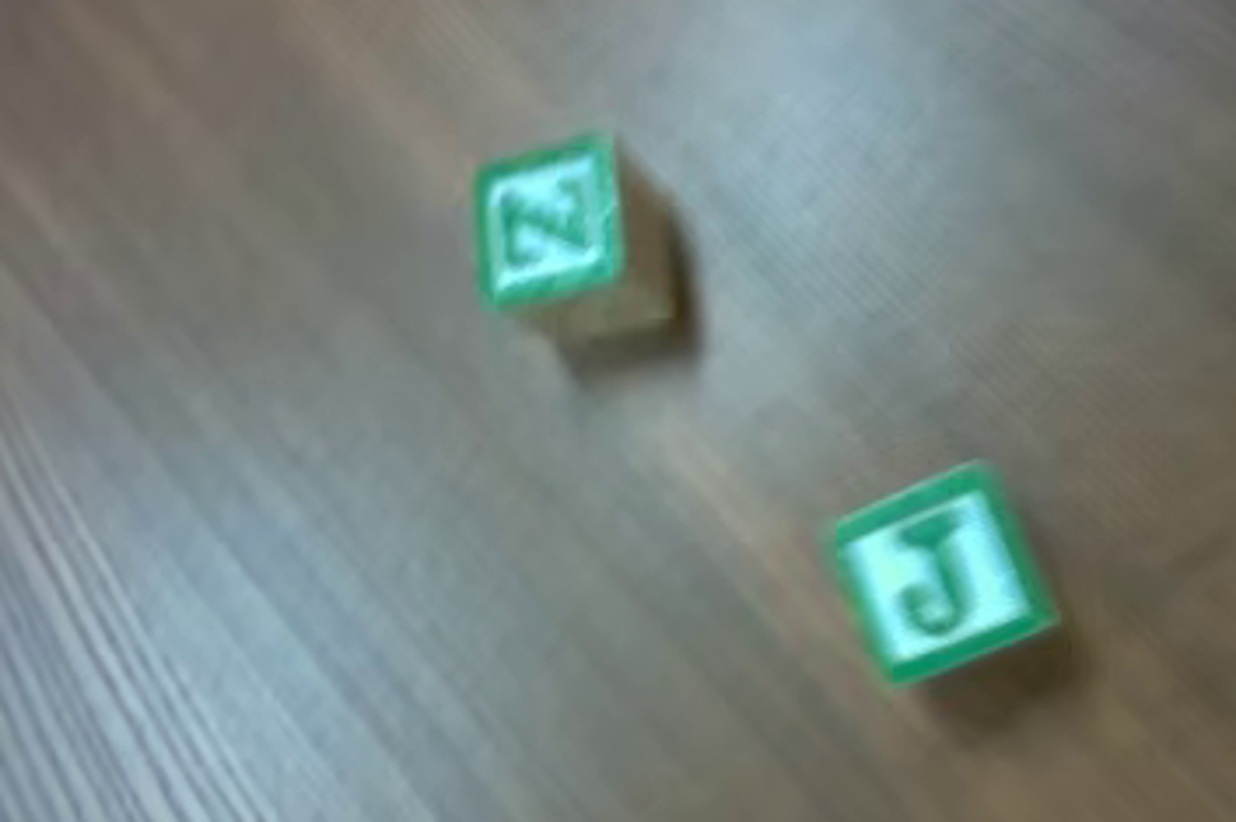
1. the depth at the green-faced wooden cube @ (929, 550)?
0.19 metres.
2. Could you tell me the width of the green-faced wooden cube @ (929, 550)?
0.03 metres.
